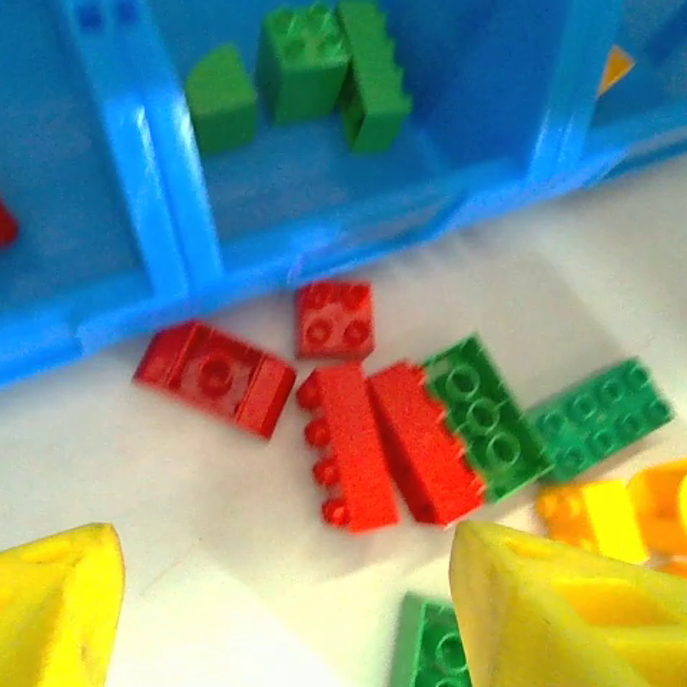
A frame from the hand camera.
Suppose the red studded plastic brick @ (223, 375) is centered in the frame; which way should the camera turn to center the green lego @ (611, 408) instead, right or left?
A. left
B. right
Answer:
B
If the photo is rotated 180 degrees, on which side of the red studded plastic brick @ (223, 375) does the green lego @ (611, 408) appear, right or left?
A. left
B. right
Answer:
A
